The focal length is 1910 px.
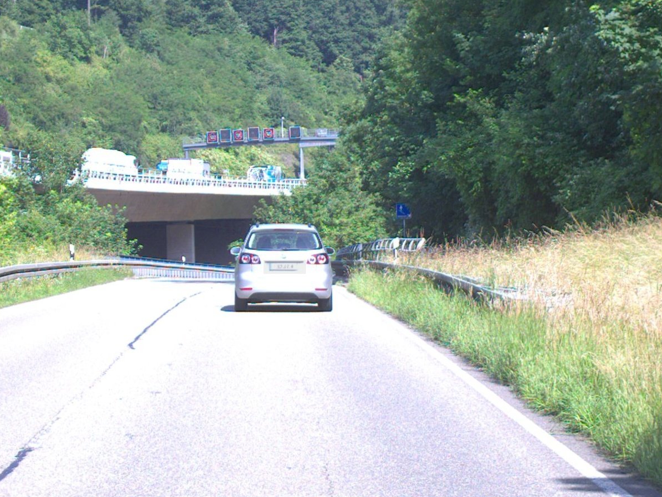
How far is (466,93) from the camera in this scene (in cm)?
6407

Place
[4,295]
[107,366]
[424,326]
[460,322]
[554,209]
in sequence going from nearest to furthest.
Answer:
[107,366], [460,322], [424,326], [4,295], [554,209]

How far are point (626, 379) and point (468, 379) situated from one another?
4971 millimetres

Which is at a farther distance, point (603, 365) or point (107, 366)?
point (107, 366)

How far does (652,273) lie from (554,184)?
2347 centimetres

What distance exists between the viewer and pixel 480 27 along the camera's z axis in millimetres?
64338

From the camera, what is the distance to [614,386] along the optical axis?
46.9 ft

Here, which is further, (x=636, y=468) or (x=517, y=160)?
(x=517, y=160)

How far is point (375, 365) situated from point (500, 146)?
31667 millimetres

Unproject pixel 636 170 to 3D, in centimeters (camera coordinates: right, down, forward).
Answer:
(707, -179, 4447)

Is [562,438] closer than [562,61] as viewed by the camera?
Yes

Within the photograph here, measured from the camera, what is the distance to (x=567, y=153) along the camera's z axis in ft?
155

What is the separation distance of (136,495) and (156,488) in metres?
0.36

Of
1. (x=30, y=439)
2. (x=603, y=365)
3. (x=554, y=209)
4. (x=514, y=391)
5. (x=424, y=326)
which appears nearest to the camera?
(x=30, y=439)

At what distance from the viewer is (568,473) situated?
11.8 metres

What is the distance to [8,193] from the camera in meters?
68.2

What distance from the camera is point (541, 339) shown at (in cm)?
1755

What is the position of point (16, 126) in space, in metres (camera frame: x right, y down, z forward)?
(-10.43, -4.02, 63.07)

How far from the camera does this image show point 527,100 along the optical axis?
59936mm

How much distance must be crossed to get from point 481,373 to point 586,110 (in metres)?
32.7

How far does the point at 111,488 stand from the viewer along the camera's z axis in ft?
36.1

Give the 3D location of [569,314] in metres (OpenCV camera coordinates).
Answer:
(2.36, 0.65, 18.98)

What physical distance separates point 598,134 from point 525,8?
992 cm
